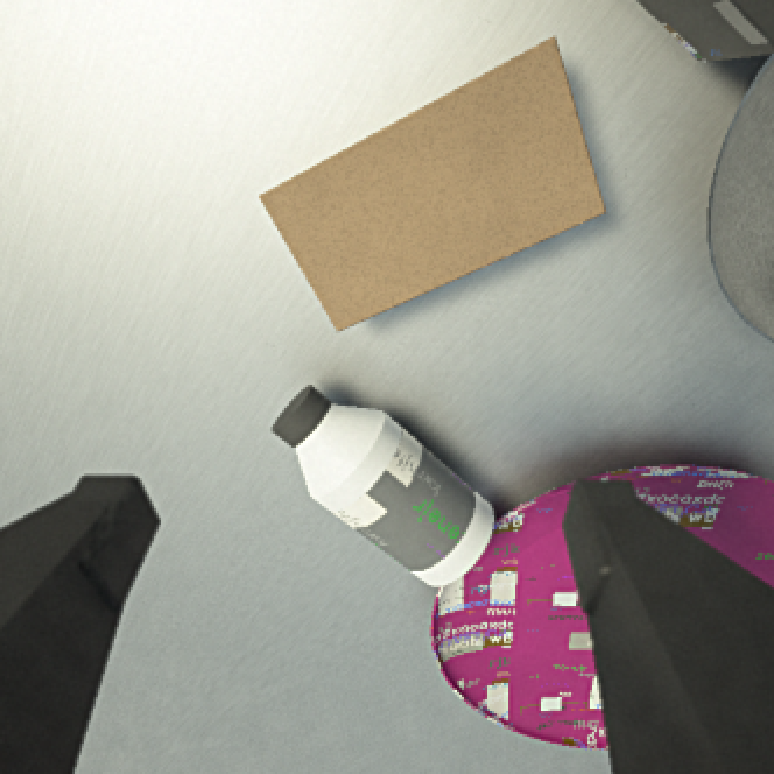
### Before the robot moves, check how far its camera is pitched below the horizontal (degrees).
61 deg

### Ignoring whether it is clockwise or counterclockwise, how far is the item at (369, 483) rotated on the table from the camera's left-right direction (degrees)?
44 deg

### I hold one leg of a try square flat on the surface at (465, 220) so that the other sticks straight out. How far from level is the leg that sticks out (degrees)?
90 deg

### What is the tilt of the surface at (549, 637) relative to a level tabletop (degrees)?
0 deg

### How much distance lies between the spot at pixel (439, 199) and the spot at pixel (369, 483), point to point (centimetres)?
13.0 centimeters

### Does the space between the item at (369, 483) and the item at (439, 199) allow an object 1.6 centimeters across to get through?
yes

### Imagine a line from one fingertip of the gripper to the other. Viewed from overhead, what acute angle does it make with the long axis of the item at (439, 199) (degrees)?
26 deg

